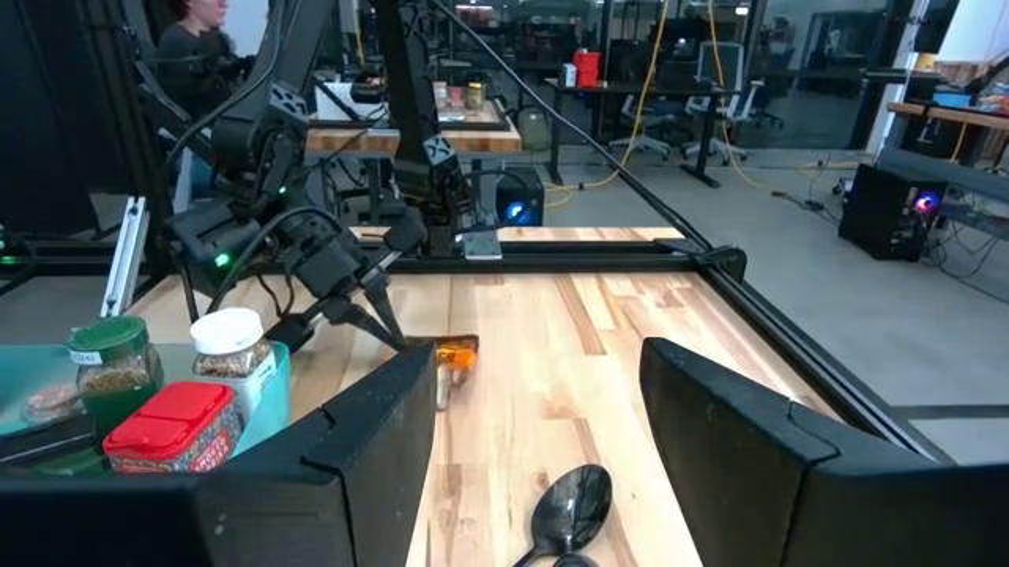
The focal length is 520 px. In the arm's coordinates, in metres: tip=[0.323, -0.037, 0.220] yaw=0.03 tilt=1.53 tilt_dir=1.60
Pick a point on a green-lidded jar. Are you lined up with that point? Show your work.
Green-lidded jar: pixel (114, 353)
Going straight down, the gripper lands: below the picture
Error right in the picture ≈ -0.272 m
Error up in the picture ≈ 0.204 m
Picture right, in the arm's axes = (cos(yaw), sin(yaw)) = (cos(0.03), sin(0.03)) = (1.000, 0.030)
Picture up, in the arm's axes = (-sin(yaw), cos(yaw)) = (-0.030, 1.000)
Move = error right · picture right + error up · picture up = -0.272 · (1.000, 0.030) + 0.204 · (-0.030, 1.000) = (-0.278, 0.196) m
Target = tip + move = (0.323, -0.037) + (-0.278, 0.196) = (0.045, 0.159) m
Length of the move = √((-0.278)² + 0.196²) = 0.340 m
Lined up (within 0.02 m)? 0.340 ≥ 0.02, so no
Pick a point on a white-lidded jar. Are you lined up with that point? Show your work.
White-lidded jar: pixel (232, 363)
Going straight down, the gripper lands: below the picture
Error right in the picture ≈ -0.201 m
Error up in the picture ≈ 0.216 m
Picture right, in the arm's axes = (cos(yaw), sin(yaw)) = (cos(0.03), sin(0.03)) = (1.000, 0.030)
Picture up, in the arm's axes = (-sin(yaw), cos(yaw)) = (-0.030, 1.000)
Move = error right · picture right + error up · picture up = -0.201 · (1.000, 0.030) + 0.216 · (-0.030, 1.000) = (-0.207, 0.210) m
Target = tip + move = (0.323, -0.037) + (-0.207, 0.210) = (0.116, 0.173) m
Length of the move = √((-0.207)² + 0.210²) = 0.295 m
Lined up (within 0.02 m)? 0.295 ≥ 0.02, so no
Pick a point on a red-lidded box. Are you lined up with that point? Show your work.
Red-lidded box: pixel (177, 438)
Going straight down, the gripper lands: below the picture
Error right in the picture ≈ -0.203 m
Error up in the picture ≈ 0.148 m
Picture right, in the arm's axes = (cos(yaw), sin(yaw)) = (cos(0.03), sin(0.03)) = (1.000, 0.030)
Picture up, in the arm's axes = (-sin(yaw), cos(yaw)) = (-0.030, 1.000)
Move = error right · picture right + error up · picture up = -0.203 · (1.000, 0.030) + 0.148 · (-0.030, 1.000) = (-0.207, 0.142) m
Target = tip + move = (0.323, -0.037) + (-0.207, 0.142) = (0.116, 0.105) m
Length of the move = √((-0.207)² + 0.142²) = 0.251 m
Lined up (within 0.02 m)? 0.251 ≥ 0.02, so no
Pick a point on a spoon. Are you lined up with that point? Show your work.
Spoon: pixel (573, 506)
Going straight down, the gripper lands: below the picture
Error right in the picture ≈ 0.037 m
Error up in the picture ≈ 0.166 m
Picture right, in the arm's axes = (cos(yaw), sin(yaw)) = (cos(0.03), sin(0.03)) = (1.000, 0.030)
Picture up, in the arm's axes = (-sin(yaw), cos(yaw)) = (-0.030, 1.000)
Move = error right · picture right + error up · picture up = 0.037 · (1.000, 0.030) + 0.166 · (-0.030, 1.000) = (0.032, 0.167) m
Target = tip + move = (0.323, -0.037) + (0.032, 0.167) = (0.355, 0.130) m
Length of the move = √(0.032² + 0.167²) = 0.170 m
Lined up (within 0.02 m)? 0.170 ≥ 0.02, so no
